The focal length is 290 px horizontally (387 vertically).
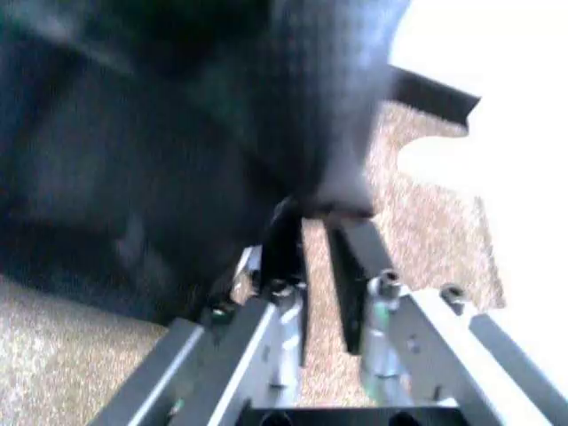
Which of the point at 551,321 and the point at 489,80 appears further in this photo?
the point at 489,80

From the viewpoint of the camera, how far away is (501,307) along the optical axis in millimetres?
403

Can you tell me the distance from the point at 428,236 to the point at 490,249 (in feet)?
0.34

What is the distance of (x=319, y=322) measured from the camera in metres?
0.35

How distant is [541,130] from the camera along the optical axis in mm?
390

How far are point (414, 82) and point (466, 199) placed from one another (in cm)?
17.3

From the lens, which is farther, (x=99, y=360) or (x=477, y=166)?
(x=477, y=166)

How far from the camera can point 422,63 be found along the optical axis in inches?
18.81

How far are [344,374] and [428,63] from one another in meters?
0.40

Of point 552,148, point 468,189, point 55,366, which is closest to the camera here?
point 55,366

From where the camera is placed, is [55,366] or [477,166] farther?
[477,166]

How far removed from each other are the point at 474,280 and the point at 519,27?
28.7 cm

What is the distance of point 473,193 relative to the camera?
1.570 feet

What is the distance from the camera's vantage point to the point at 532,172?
0.39m

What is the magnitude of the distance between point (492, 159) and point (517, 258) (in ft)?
0.38

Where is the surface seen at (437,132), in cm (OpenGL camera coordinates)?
(27.9, 11.1, -51.5)

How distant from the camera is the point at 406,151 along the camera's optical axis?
1.523 ft

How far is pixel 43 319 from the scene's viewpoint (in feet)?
0.94

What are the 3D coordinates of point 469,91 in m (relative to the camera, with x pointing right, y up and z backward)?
(0.328, 0.162, -0.502)

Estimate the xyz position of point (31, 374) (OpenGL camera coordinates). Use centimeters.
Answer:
(-23.8, -11.3, -27.0)

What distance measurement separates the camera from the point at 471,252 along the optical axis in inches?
17.11

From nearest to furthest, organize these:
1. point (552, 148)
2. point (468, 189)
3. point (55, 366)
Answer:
point (55, 366)
point (552, 148)
point (468, 189)

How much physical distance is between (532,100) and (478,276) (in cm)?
20.3
